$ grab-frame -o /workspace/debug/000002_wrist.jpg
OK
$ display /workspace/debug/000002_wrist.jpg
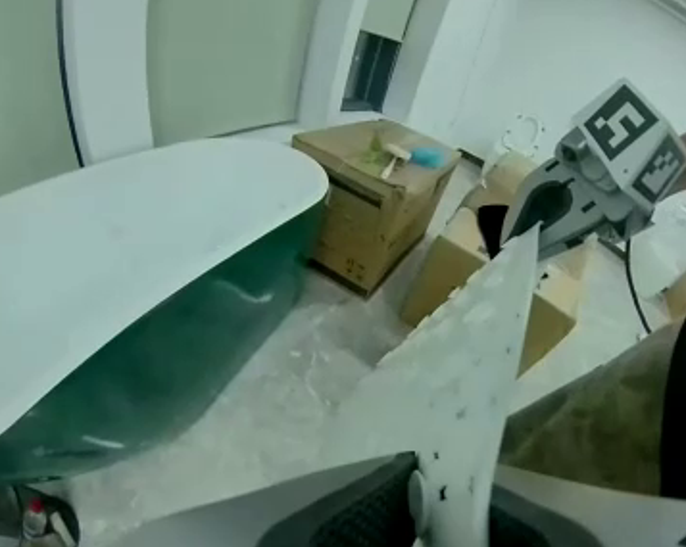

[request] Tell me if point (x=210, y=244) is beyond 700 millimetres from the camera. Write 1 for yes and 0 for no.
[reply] 1
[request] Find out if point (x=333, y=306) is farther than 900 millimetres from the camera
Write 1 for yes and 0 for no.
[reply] 1
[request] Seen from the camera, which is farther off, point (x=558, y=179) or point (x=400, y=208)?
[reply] The farther one is point (x=400, y=208).
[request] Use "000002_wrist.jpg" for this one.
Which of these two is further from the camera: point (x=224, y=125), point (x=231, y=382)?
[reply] Point (x=224, y=125) is farther.
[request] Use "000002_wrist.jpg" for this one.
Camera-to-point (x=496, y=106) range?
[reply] 3000 millimetres, roughly.
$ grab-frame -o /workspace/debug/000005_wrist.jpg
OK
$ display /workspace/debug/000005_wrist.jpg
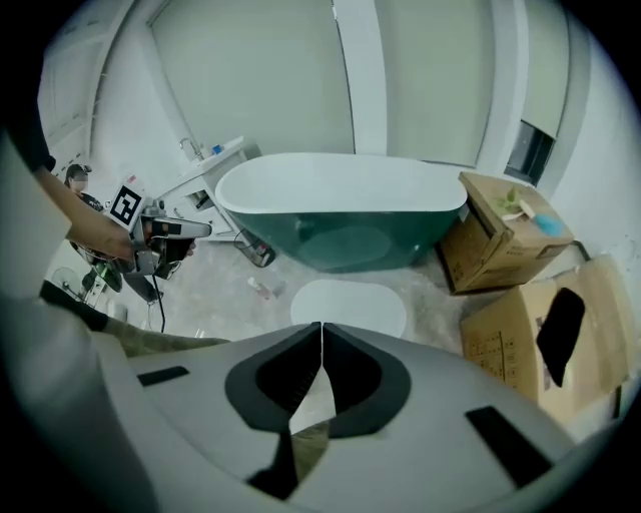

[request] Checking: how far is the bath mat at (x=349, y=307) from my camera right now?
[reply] The camera is 896 millimetres from the bath mat at (x=349, y=307).
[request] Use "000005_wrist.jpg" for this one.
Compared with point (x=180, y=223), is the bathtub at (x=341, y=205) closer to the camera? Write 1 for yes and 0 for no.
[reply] 0
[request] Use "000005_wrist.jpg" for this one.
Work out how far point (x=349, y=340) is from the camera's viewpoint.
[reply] 78 millimetres from the camera.
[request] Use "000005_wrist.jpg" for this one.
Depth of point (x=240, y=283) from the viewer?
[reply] The camera is 1130 millimetres from point (x=240, y=283).
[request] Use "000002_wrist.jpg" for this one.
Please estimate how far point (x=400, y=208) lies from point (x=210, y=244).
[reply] approx 745 millimetres
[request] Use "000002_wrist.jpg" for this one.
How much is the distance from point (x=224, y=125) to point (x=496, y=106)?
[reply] 3204 millimetres or so.
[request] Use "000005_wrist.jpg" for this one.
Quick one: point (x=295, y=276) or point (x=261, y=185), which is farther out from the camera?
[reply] Point (x=295, y=276), I'd say.
